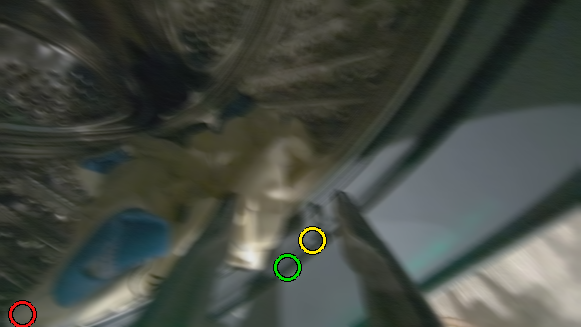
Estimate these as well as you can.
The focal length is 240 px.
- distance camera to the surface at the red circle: 0.125 metres
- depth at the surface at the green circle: 0.169 metres
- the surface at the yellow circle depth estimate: 0.163 metres
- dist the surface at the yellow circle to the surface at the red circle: 0.175 metres
